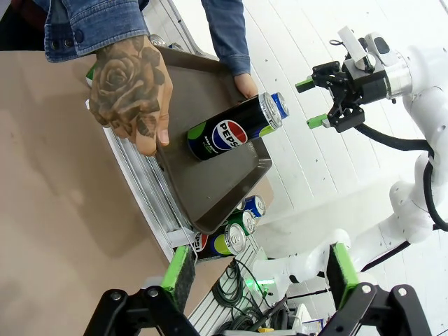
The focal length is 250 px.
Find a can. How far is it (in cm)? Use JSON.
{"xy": [239, 125], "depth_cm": 35.7}
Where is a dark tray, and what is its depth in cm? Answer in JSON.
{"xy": [208, 188], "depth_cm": 42.1}
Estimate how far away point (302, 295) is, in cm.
192.1
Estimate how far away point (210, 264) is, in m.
0.566
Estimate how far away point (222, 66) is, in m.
0.583
